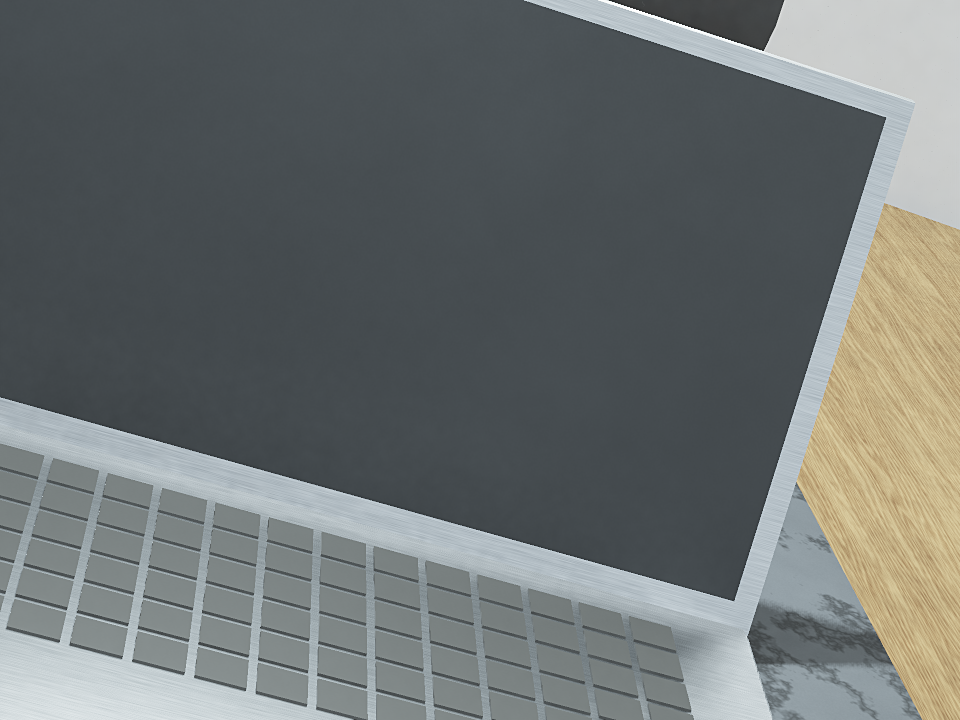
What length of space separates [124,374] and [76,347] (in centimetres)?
1.9

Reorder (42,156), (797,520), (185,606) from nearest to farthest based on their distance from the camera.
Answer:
(185,606) < (42,156) < (797,520)

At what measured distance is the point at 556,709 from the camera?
2.351ft

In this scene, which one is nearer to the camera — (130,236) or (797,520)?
(130,236)

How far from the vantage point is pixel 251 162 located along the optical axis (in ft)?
2.522

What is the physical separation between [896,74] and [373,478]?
147.47 inches

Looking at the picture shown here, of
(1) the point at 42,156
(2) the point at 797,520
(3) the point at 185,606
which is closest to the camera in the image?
(3) the point at 185,606

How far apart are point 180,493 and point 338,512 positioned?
0.059m

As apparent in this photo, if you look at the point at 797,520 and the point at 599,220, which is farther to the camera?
the point at 797,520

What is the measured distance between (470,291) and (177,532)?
13.5cm

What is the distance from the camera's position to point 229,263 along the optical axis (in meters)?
0.771

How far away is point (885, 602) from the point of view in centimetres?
274.9

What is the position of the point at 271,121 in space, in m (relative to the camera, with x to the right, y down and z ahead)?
(-0.072, -0.082, 0.768)

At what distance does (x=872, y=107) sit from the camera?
2.626 feet

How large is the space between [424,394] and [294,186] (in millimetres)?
86

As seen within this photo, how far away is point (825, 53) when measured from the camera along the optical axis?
4379 millimetres

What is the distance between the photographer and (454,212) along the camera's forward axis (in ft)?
2.563

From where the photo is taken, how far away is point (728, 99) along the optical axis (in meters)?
0.792

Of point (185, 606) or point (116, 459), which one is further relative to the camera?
point (116, 459)

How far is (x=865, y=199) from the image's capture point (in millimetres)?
804

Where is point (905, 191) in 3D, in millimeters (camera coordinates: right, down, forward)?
(853, -338, 4469)

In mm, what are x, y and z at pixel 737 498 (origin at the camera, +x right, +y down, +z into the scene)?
(93, 50, 809)

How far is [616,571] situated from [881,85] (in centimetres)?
371.6
